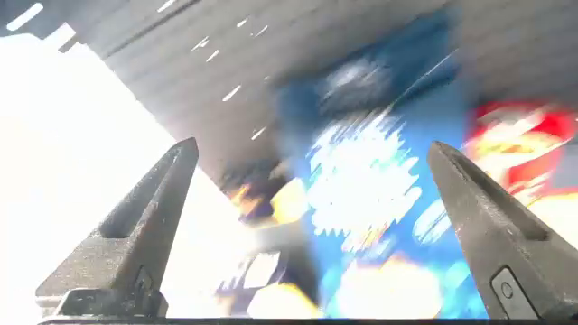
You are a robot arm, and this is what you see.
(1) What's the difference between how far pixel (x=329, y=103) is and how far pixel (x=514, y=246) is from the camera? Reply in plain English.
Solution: Something like 22.3 cm.
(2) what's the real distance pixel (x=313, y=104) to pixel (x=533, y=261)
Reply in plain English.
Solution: About 24.9 cm, straight-line.
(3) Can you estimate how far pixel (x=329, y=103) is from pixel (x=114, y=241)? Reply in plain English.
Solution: ~25.0 cm
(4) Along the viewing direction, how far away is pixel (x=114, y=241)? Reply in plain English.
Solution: 6.9 cm from the camera.
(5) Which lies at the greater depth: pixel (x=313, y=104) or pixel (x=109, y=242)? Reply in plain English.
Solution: My answer is pixel (x=313, y=104).
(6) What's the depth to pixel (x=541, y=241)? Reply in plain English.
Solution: About 7.0 cm.
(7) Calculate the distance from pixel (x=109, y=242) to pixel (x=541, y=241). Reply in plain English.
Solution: 10.3 cm or so.
